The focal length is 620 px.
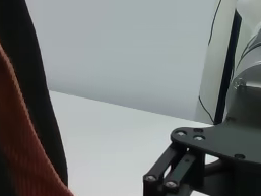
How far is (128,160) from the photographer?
63.9 centimetres

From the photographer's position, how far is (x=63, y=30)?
83.8cm

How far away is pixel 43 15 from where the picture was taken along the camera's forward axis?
835 mm

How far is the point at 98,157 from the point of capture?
0.63 m

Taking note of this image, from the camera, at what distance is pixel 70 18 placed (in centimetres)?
83.3

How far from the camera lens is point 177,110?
2.810ft

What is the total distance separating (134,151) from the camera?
0.67 m

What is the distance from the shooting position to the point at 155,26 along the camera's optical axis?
824 millimetres

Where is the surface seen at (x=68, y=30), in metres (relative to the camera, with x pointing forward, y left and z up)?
(0.838, 0.085, 0.091)

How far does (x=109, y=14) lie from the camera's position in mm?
826
